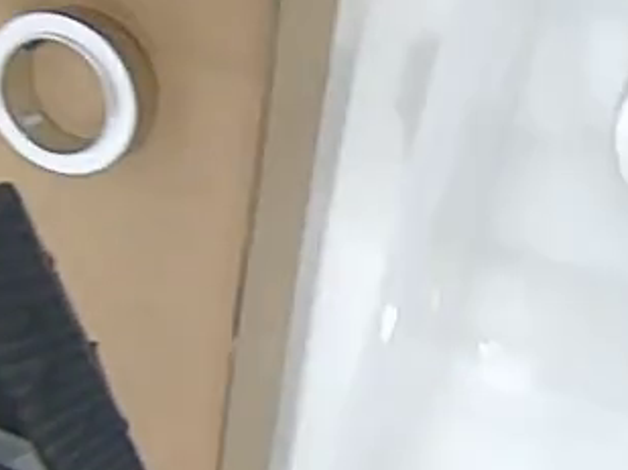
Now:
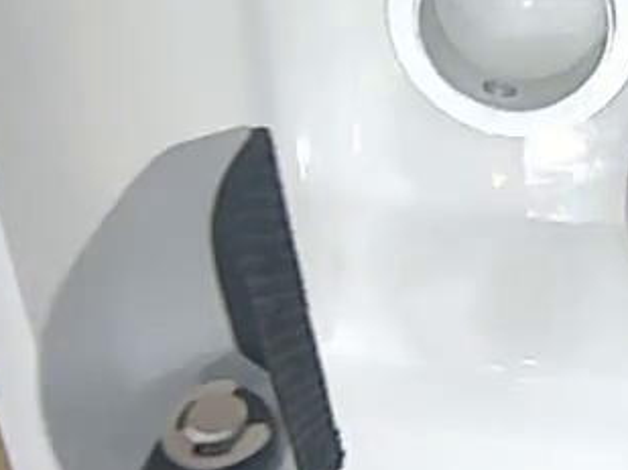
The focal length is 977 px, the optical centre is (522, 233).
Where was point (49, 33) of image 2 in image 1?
[350, 83]
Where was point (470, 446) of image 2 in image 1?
out of view
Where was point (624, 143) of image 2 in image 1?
out of view
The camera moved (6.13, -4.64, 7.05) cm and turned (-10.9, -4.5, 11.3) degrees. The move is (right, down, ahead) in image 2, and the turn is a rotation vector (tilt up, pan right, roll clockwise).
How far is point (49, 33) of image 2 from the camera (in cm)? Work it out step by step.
Match in image 1: (350, 83)
Lens distortion: too large to triangulate
Depth ≈ 21.0 cm
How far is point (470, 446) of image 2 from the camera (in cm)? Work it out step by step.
Match in image 1: out of view, so can't triangulate
Depth ≈ 26.5 cm
